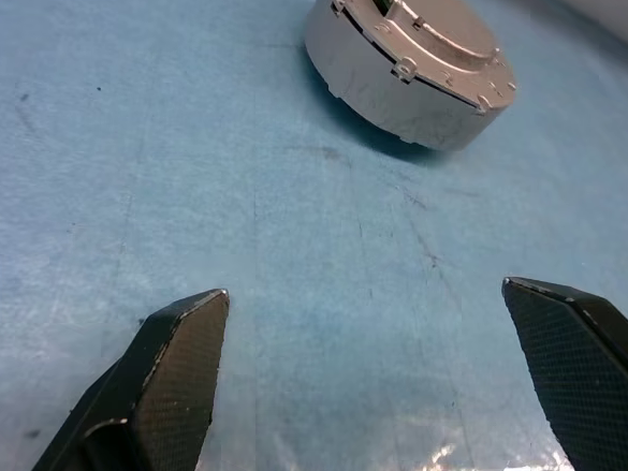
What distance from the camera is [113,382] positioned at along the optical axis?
0.065 meters

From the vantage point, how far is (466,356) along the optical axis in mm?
145

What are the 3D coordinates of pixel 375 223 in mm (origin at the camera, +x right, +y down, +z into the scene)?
(23, -4, 156)

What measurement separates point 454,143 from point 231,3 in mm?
116

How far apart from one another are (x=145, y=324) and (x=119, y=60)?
0.104 metres

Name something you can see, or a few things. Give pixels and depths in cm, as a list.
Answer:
- housing (410,70): 15.5 cm

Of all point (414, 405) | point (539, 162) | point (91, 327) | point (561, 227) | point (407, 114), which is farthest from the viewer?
point (539, 162)

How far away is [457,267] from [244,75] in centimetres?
11.3

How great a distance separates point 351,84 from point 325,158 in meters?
0.034

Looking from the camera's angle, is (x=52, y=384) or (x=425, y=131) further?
(x=425, y=131)

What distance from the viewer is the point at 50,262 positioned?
0.343 feet

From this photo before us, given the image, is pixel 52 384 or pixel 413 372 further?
pixel 413 372

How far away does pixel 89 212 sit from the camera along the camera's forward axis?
0.373ft

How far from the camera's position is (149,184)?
12.5 cm

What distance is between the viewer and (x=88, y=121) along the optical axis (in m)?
0.126

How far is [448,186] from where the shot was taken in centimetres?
19.2

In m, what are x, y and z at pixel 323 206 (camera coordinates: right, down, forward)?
(0.004, -0.010, 0.148)

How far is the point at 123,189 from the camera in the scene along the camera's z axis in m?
0.121
